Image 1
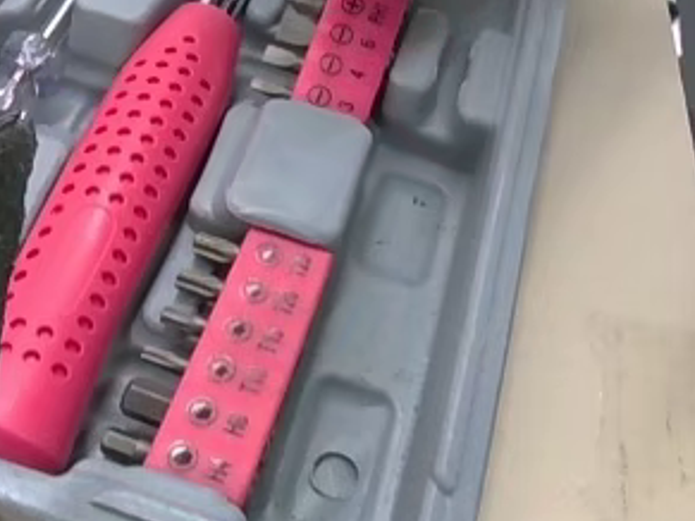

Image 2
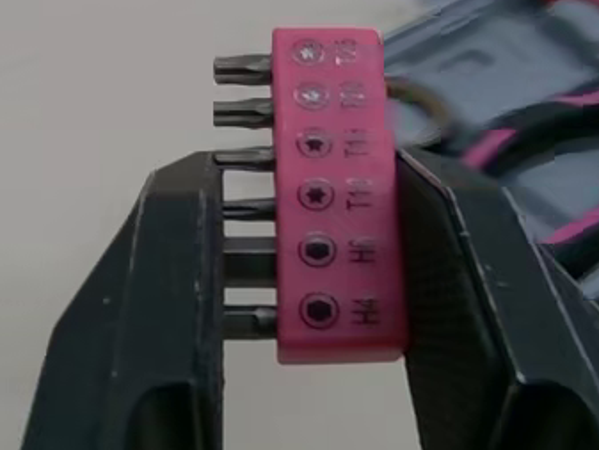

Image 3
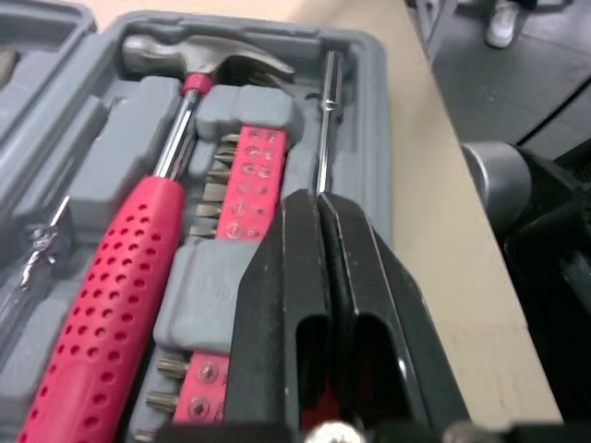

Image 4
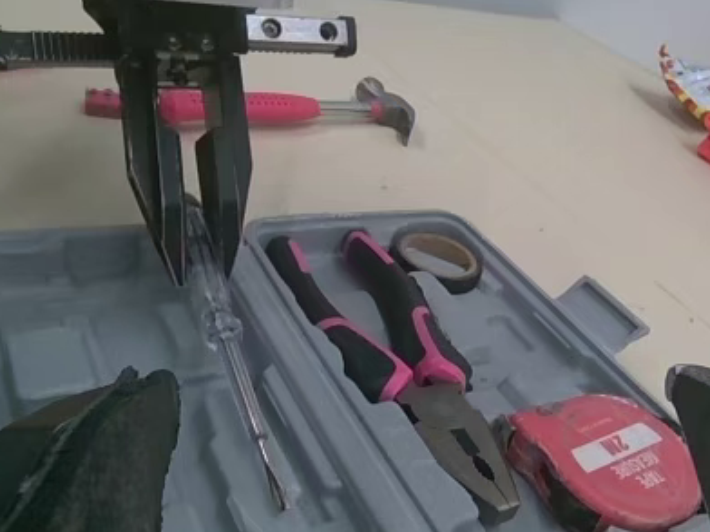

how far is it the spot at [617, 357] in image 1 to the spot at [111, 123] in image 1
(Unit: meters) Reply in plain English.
My estimate is 0.11 m.

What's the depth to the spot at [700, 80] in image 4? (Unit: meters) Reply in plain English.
0.70 m, roughly.

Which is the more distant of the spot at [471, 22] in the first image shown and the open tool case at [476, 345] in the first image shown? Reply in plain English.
The spot at [471, 22] in the first image shown, by depth.

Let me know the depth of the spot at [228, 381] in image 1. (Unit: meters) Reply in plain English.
I'd estimate 0.15 m.

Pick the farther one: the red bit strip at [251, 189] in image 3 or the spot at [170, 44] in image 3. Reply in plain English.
I'd go with the spot at [170, 44] in image 3.

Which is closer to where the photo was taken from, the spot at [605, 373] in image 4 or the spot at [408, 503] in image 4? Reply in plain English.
The spot at [408, 503] in image 4 sits closer.

